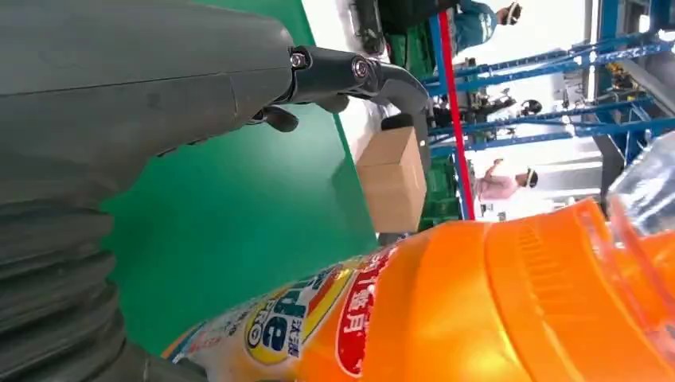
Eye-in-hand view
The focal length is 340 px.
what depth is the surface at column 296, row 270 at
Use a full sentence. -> The surface at column 296, row 270 has a depth from the camera of 53.8 centimeters.
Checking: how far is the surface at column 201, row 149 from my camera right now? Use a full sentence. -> Relative to the camera, the surface at column 201, row 149 sits at a depth of 38.4 centimeters.
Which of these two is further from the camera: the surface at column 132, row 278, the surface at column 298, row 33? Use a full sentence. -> When the surface at column 132, row 278 and the surface at column 298, row 33 are compared by camera distance, the farther is the surface at column 298, row 33.
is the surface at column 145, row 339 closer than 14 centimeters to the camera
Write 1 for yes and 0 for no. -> 0
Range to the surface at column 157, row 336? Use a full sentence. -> In this image, the depth of the surface at column 157, row 336 is roughly 30.9 centimeters.
